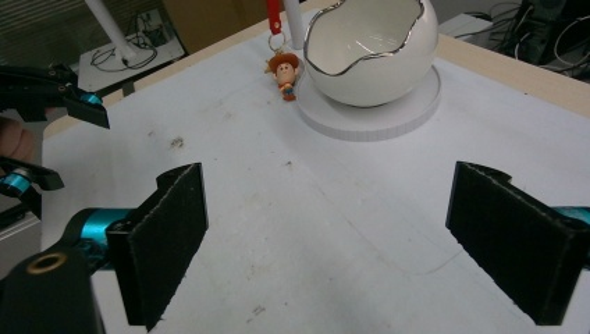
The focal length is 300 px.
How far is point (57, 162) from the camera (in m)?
0.405
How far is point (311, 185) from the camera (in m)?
0.289
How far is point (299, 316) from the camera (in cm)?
21.4
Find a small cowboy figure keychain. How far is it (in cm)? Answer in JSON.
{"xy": [283, 63], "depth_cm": 40.8}
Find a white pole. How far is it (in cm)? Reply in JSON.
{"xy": [125, 48], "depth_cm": 189.8}
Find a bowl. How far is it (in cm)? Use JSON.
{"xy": [372, 38], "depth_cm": 34.8}
